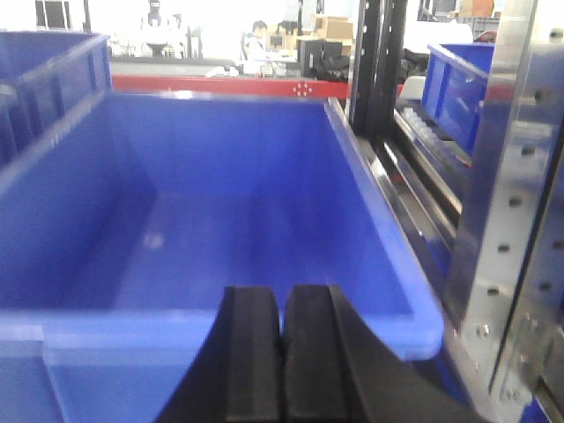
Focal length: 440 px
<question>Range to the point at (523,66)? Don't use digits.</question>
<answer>Thirty-seven centimetres.</answer>
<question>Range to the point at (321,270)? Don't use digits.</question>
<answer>Fifty-seven centimetres.</answer>
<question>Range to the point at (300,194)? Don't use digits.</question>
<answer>Seventy-three centimetres.</answer>
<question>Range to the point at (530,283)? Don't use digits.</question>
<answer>Forty-four centimetres.</answer>
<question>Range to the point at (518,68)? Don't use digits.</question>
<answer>Thirty-seven centimetres.</answer>
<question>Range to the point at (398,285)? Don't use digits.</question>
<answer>Thirty-one centimetres.</answer>
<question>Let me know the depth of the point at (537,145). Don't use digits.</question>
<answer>Thirty-nine centimetres.</answer>
